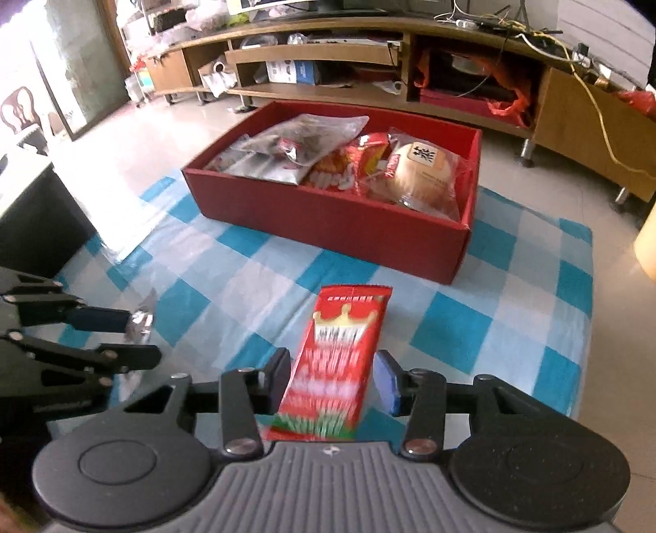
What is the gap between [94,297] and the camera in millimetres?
284

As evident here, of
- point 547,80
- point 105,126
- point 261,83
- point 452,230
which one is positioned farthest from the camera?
point 105,126

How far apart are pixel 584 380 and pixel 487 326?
0.377 ft

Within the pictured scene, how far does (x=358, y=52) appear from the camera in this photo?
689mm

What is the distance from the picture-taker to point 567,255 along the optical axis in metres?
0.260

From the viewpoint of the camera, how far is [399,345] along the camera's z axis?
0.752ft

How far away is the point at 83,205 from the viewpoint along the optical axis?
3.225 feet

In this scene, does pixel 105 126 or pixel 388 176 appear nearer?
pixel 388 176

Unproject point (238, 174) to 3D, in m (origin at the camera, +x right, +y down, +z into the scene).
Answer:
(-0.081, -0.098, 0.249)

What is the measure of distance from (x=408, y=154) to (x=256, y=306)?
7.19 inches

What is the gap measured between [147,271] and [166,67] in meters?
1.584

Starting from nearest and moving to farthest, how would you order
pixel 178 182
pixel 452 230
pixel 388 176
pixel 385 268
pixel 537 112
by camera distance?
1. pixel 452 230
2. pixel 388 176
3. pixel 385 268
4. pixel 178 182
5. pixel 537 112

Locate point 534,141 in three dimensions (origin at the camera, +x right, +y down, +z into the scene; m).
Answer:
(0.569, -0.401, 0.646)

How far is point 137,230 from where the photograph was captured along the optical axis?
339mm

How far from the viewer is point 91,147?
4.580 ft

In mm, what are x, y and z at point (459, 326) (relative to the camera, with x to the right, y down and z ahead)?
(104, 33, 232)

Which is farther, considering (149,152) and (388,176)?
(149,152)

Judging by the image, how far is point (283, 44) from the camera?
0.780 metres

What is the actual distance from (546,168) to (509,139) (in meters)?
0.183

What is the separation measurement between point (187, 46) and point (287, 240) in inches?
55.36

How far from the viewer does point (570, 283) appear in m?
0.240

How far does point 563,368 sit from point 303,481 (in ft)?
0.834

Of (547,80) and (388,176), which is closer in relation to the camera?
(388,176)
